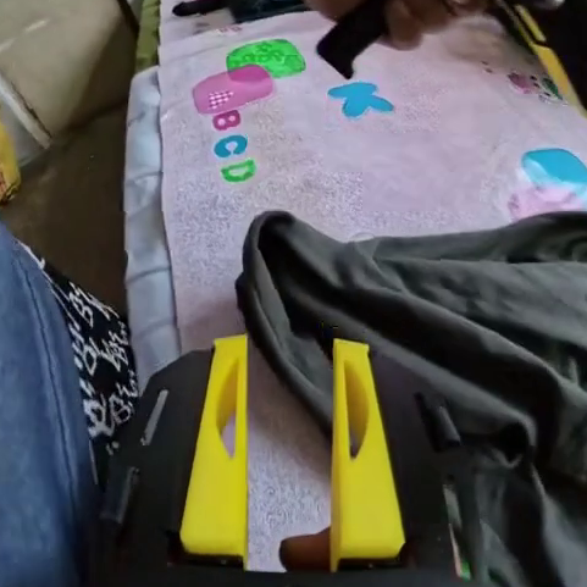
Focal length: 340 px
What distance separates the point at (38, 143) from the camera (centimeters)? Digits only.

186

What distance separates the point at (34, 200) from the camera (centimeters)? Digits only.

169

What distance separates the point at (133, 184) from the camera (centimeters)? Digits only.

45

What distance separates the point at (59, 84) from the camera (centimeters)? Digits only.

169

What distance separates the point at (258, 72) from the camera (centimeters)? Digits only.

54

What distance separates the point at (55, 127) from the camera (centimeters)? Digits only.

191

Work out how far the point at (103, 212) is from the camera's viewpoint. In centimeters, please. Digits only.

154

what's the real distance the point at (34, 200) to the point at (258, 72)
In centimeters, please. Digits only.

189

